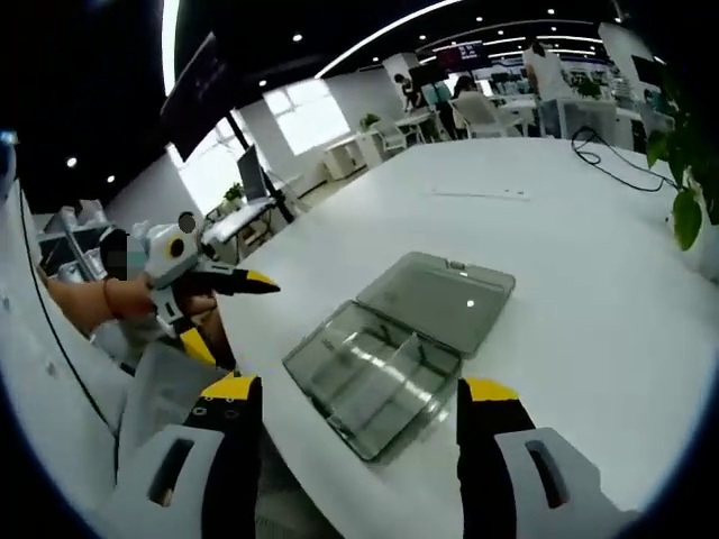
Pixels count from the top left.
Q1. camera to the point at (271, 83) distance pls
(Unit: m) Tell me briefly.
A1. About 3.70 m.

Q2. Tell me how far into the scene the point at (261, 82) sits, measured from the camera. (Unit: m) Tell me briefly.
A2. Looks like 3.55 m.

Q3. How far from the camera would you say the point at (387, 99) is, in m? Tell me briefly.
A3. 5.08 m, roughly.

